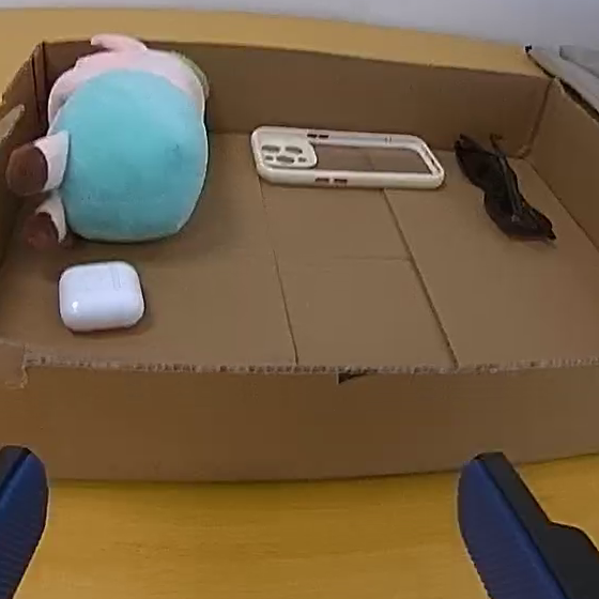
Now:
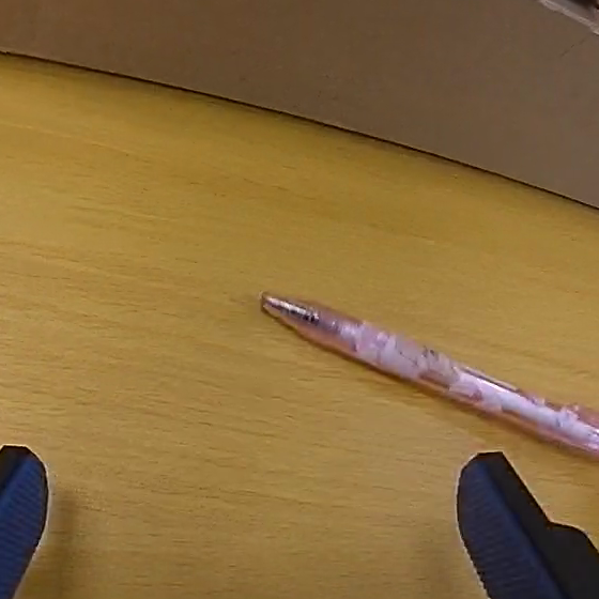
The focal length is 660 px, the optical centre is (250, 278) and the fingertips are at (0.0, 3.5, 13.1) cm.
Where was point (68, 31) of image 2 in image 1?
[99, 464]
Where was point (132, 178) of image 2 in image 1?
[156, 563]
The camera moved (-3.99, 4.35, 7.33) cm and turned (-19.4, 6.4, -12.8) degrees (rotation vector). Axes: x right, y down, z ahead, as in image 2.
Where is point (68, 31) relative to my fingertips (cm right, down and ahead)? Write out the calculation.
In image 1: (99, 464)
Lens distortion: too large to triangulate
Estimated depth ≈ 17.9 cm
Right of the camera ≈ -5.3 cm
Down from the camera ≈ -7.2 cm
Offset = (right, down, depth) - fingertips = (-5.3, -7.2, 17.9) - (0.0, 3.5, 13.1) = (-5.3, -10.7, 4.8) cm
Between the fingers? no
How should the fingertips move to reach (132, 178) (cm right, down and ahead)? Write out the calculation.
In image 1: (156, 563)
Lens distortion: too large to triangulate
Estimated depth ≈ 18.5 cm
Right of the camera = (x - centre x) × depth / focal length = (132 - 250) × 18.5 / 660 = -3.3 cm
Down from the camera = (y - centre y) × depth / focal length = (178 - 278) × 18.5 / 660 = -2.8 cm
Offset = (right, down, depth) - fingertips = (-3.3, -2.8, 18.5) - (0.0, 3.5, 13.1) = (-3.3, -6.3, 5.4) cm
Between the fingers? no
